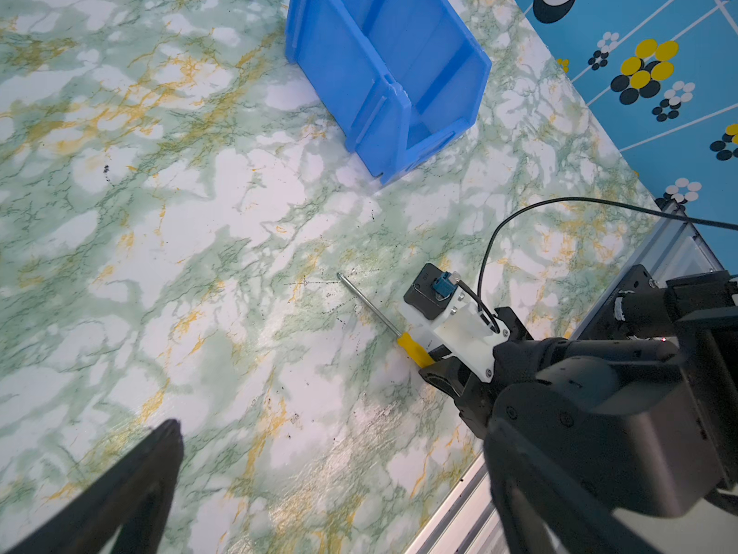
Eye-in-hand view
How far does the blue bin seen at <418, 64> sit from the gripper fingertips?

447 millimetres

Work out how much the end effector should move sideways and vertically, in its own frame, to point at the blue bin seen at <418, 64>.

126 millimetres right; 120 millimetres up

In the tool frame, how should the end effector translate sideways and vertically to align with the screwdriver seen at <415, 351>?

101 millimetres right; 149 millimetres down

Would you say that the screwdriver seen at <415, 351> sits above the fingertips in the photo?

yes

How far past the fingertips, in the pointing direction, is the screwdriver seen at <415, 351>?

202 millimetres

